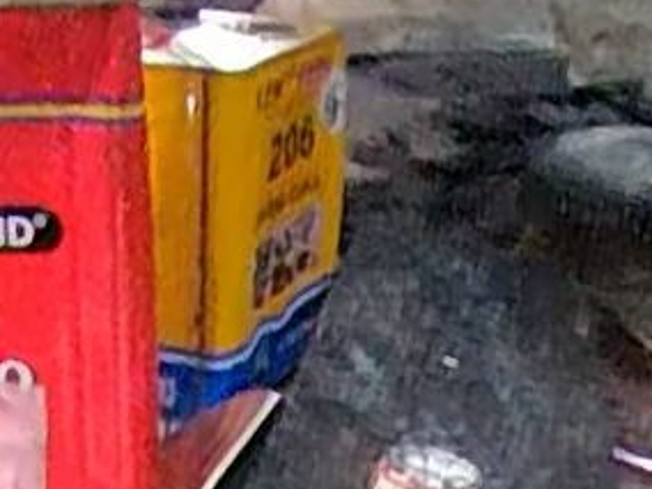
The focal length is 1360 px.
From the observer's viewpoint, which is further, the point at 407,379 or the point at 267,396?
the point at 407,379

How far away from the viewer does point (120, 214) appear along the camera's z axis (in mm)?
698

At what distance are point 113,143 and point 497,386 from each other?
448mm

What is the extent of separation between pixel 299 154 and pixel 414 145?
490 mm

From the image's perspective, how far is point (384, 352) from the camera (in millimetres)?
1037

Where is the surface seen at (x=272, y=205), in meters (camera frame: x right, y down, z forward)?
(-0.042, -0.030, 1.056)

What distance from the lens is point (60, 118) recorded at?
0.67 meters

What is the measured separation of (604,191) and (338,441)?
0.54 m

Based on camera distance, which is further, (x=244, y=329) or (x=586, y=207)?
(x=586, y=207)

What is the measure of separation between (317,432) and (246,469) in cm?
6.9

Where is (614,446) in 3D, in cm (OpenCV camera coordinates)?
(20.8, 14.6, 99.0)

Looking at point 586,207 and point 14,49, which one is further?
point 586,207

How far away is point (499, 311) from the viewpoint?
1.23 meters

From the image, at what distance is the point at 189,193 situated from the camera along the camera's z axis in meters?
0.98

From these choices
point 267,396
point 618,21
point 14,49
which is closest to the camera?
point 14,49

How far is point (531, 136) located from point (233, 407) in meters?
0.64

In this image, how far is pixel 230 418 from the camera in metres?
0.88

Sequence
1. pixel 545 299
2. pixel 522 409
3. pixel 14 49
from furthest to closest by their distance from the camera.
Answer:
pixel 545 299, pixel 522 409, pixel 14 49

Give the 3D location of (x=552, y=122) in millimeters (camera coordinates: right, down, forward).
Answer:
(229, -123, 1395)

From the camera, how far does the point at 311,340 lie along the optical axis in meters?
1.05

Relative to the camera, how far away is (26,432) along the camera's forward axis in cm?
74.2

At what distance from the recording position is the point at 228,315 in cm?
101.0

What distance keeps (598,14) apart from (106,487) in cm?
185.7
